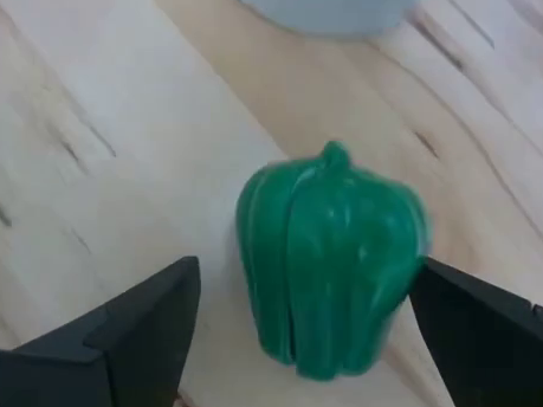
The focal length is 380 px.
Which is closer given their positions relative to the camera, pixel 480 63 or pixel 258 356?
pixel 258 356

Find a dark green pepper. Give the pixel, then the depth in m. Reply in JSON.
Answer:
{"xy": [329, 273], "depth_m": 0.080}

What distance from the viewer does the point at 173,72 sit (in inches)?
5.23

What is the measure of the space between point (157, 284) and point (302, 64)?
9.7cm

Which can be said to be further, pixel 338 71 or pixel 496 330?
pixel 338 71

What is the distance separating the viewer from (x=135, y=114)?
0.13 m

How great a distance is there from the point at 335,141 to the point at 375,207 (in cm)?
5.8

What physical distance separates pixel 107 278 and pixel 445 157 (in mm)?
122

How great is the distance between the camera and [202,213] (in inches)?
4.83

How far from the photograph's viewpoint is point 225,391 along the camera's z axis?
0.11m

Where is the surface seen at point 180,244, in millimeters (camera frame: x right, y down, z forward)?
(-28, 13, 119)

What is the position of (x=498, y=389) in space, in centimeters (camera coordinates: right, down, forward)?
(4.2, 3.5, 7.1)

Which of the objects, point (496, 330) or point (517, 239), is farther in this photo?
point (517, 239)

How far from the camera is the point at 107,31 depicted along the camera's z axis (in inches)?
5.23

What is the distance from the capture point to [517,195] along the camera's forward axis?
142 millimetres

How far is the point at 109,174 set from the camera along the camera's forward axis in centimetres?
12.1

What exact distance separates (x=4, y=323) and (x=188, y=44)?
0.11 metres

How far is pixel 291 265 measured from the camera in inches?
3.21
